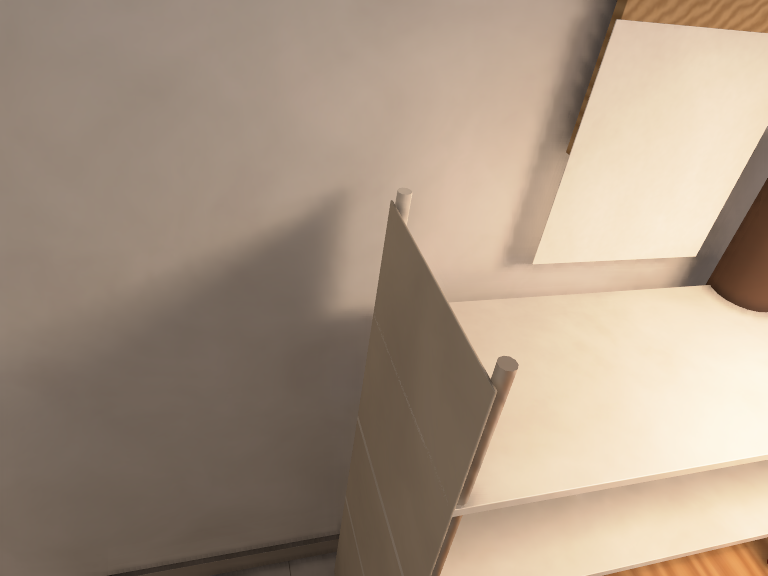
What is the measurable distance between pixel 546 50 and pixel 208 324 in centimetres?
95.1

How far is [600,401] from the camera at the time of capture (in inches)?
45.51

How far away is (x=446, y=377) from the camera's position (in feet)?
2.978

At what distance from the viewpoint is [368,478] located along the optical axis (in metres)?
1.450

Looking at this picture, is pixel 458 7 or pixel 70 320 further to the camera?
pixel 70 320

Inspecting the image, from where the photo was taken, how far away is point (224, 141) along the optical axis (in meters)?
1.085

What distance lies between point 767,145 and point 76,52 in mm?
1574

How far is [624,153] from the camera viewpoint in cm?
125.8

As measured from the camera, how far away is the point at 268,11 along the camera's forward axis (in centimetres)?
96.8

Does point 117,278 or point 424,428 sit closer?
point 424,428

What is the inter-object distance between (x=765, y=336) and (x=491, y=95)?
92.6 cm

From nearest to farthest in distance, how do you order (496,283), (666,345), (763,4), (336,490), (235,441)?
(763,4), (666,345), (496,283), (235,441), (336,490)

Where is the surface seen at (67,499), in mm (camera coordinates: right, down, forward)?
(-883, 590, 1585)

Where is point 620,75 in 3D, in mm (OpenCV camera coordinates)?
(473, -425, 1136)

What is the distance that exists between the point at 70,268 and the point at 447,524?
89.0cm

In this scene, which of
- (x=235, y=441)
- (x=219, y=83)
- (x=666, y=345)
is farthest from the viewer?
(x=235, y=441)

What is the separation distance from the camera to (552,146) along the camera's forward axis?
1285mm

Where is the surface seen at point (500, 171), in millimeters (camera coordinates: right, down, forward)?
(264, -264, 1290)

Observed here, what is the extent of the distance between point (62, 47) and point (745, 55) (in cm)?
130.5

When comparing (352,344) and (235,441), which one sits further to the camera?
(235,441)

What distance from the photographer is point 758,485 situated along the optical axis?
1.507m

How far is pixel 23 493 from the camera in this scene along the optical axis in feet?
5.005

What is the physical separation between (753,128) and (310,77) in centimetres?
102.2
